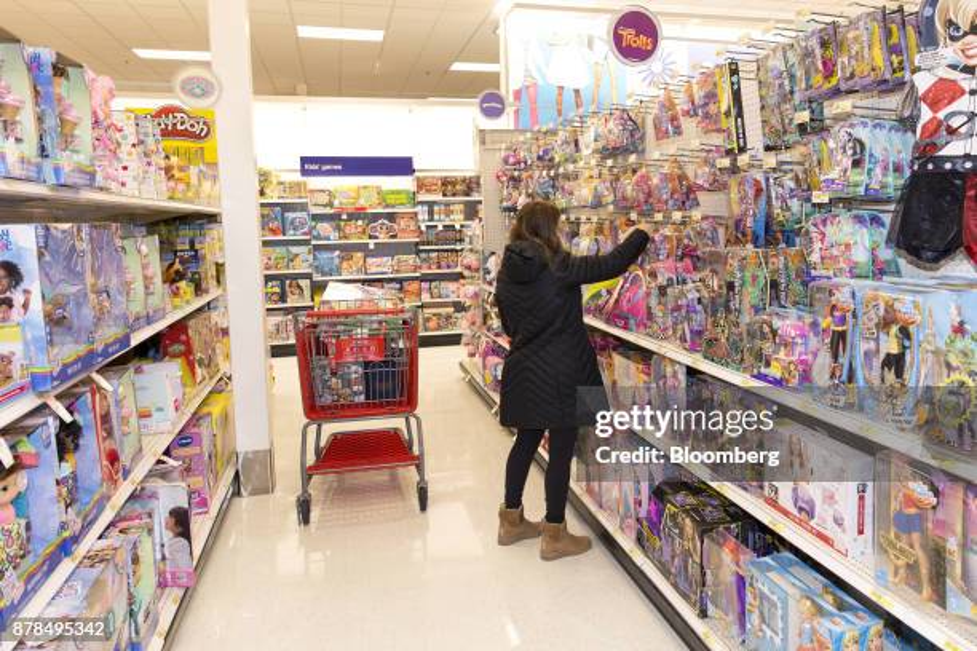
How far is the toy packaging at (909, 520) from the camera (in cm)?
155.0
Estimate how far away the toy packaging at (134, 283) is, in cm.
249.4
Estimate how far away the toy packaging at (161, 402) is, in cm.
277.9
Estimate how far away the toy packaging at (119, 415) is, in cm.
236.9
